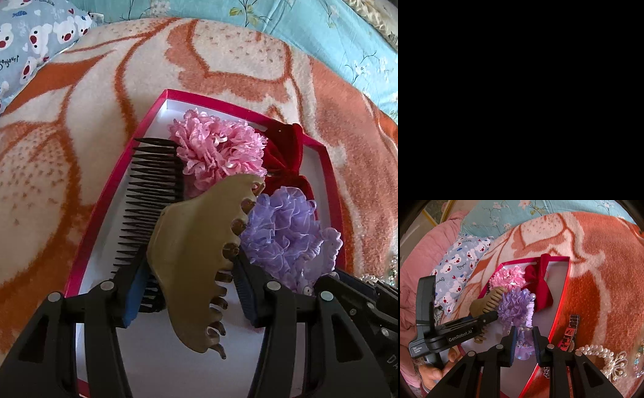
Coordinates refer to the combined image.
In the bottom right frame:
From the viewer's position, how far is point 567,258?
0.538 feet

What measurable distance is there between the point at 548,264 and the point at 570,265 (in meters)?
0.06

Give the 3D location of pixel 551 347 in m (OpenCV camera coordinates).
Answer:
(0.024, 0.037, 0.073)

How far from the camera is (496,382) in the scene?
0.04 meters

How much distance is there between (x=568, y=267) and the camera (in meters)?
0.14

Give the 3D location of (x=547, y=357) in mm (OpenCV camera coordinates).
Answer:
(20, 43, 67)

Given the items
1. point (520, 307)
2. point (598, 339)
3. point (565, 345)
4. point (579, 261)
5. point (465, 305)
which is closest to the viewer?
point (598, 339)

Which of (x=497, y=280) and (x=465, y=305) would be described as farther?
(x=465, y=305)

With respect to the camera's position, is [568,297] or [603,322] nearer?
[603,322]

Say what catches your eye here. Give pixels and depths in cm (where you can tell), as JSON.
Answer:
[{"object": "pearl strand", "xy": [596, 351]}, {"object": "bear-print pillow", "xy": [461, 261], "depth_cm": 38.4}, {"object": "small purple cartoon-character clip", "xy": [523, 346], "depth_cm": 11.6}, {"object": "dark segmented bracelet", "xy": [571, 331]}]

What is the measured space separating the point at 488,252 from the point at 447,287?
31.1cm

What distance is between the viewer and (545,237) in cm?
26.3

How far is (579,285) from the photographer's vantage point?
16.1 centimetres

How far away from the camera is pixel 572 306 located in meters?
0.15

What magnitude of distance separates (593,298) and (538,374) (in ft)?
0.52

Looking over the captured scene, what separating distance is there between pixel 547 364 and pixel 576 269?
202mm

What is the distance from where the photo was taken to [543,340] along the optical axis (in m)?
0.09

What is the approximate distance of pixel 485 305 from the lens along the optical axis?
0.561ft
